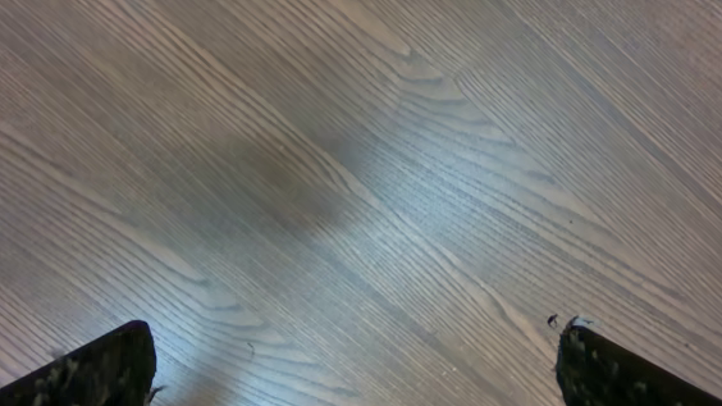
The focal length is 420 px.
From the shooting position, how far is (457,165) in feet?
1.285

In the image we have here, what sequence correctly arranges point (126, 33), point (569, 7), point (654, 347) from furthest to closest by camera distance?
point (654, 347) → point (569, 7) → point (126, 33)

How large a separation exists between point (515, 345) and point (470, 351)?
4.6cm

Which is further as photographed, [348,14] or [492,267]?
[492,267]

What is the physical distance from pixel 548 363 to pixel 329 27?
0.389 meters

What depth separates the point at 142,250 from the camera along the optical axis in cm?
37.8

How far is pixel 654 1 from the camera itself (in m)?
0.390

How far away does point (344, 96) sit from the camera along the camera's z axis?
37.8cm

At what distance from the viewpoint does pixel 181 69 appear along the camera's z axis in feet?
1.196

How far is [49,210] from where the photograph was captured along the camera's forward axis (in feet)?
1.206

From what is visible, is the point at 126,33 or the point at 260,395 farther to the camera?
the point at 260,395

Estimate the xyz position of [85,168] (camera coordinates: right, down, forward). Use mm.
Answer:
(-245, -31, 366)

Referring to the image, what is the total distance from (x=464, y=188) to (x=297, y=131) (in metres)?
0.164

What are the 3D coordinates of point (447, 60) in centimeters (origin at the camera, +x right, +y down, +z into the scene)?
(8.0, -13.1, 38.1)

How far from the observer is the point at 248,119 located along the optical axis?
37.3 centimetres

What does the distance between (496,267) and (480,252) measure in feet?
0.070

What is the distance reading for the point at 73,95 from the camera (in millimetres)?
359

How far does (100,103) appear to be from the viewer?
362mm

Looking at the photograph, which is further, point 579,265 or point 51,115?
point 579,265

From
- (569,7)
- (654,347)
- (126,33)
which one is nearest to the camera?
(126,33)

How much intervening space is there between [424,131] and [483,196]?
84 mm

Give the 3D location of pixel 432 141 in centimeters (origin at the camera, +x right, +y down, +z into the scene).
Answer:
(6.6, -5.7, 38.8)

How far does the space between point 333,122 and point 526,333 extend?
0.281 metres
